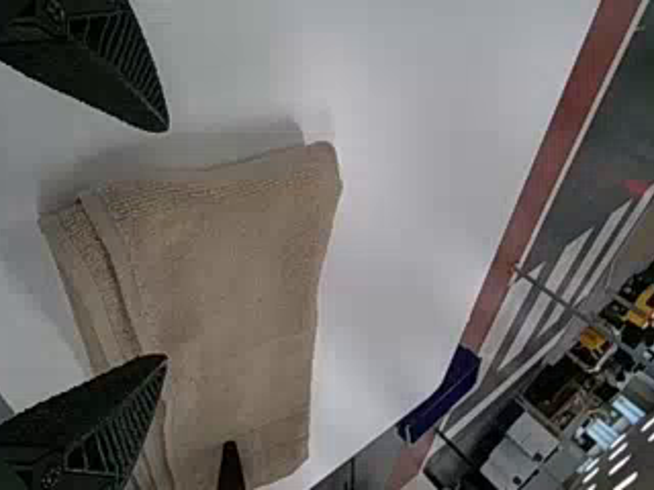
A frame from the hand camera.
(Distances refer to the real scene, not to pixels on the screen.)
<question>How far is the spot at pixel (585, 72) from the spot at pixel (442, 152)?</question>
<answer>approx. 2604 mm</answer>
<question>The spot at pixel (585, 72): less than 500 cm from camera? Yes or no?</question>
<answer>yes</answer>
